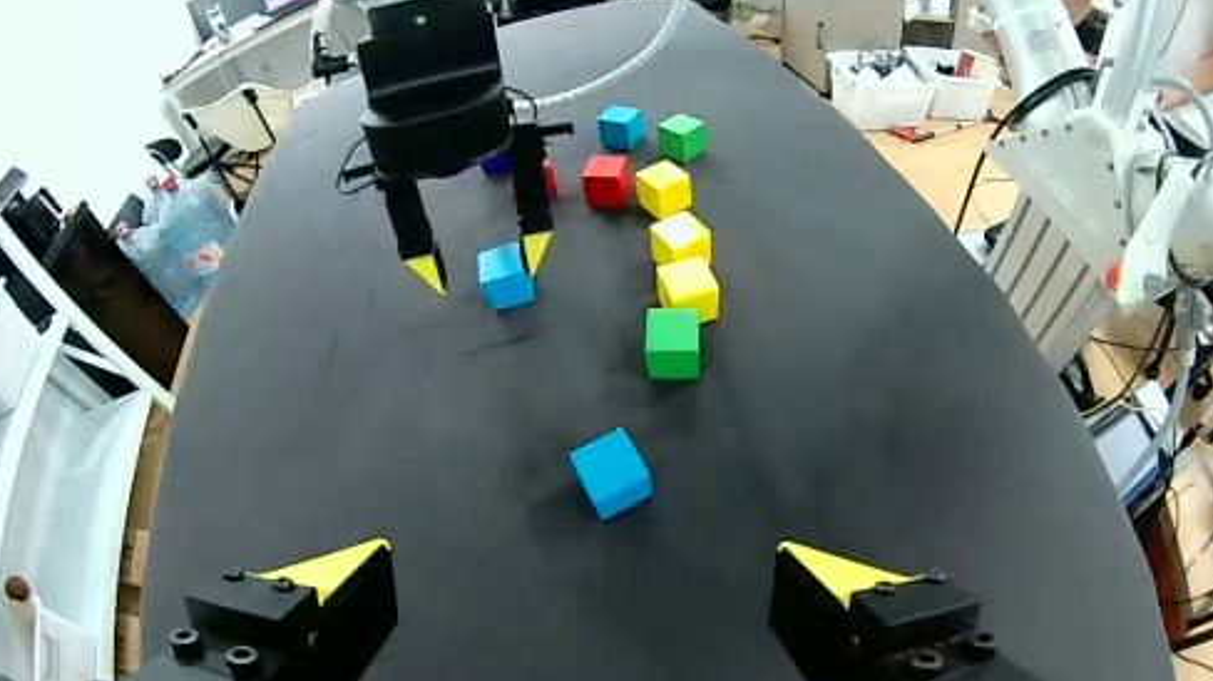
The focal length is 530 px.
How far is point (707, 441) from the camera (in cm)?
28.0
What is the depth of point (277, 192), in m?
0.550
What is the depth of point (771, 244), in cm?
35.7
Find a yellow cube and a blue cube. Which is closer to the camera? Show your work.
Yellow cube: pixel (687, 284), depth: about 30.6 cm
Blue cube: pixel (610, 466), depth: about 25.0 cm
Depths: 25.0 < 30.6
Closer: blue cube
